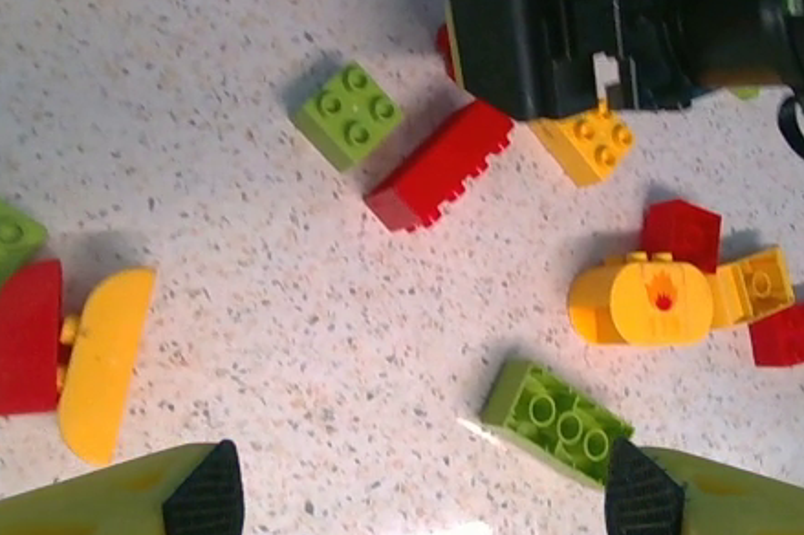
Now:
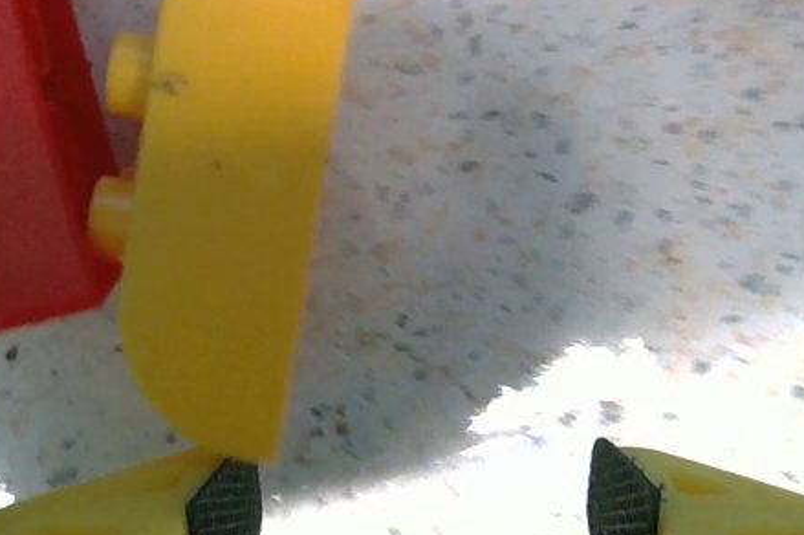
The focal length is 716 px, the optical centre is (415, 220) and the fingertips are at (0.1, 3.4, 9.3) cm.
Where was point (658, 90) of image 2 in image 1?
[345, 275]
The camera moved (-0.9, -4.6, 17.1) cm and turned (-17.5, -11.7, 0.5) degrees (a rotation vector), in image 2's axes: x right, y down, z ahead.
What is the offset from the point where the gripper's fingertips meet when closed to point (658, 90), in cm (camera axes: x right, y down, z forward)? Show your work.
Same point in image 1: (345, 275)
Lens distortion: small
Corrected for the turn = (345, 275) rotated by (17.5, 11.7, -0.5) degrees = (492, 52)
Parallax in x = 492 − 658 = -166 px
Pixels from centre = 492 − 415 = 77 px
Depth = (focal length × move right − pixels from centre × move ahead) / parallax = (716 × (-0.9) − 77 × 17.1) / (-166) = (-644.4 − 1316.7) / (-166) = -1961.1 / (-166) = 11.8 cm
Right of the camera = (x − centre x) × depth / focal length = (658 − 415) × 11.8 / 716 = 4.0 cm
Down from the camera = (y − centre y) × depth / focal length = (90 − 220) × 11.8 / 716 = -2.1 cm
From the fingertips = (right, down, depth) − fingertips = (4.0, -2.1, 11.8) − (0.1, 3.4, 9.3) = (3.9, -5.5, 2.5) cm
Would the fingertips close on that exact spot? no
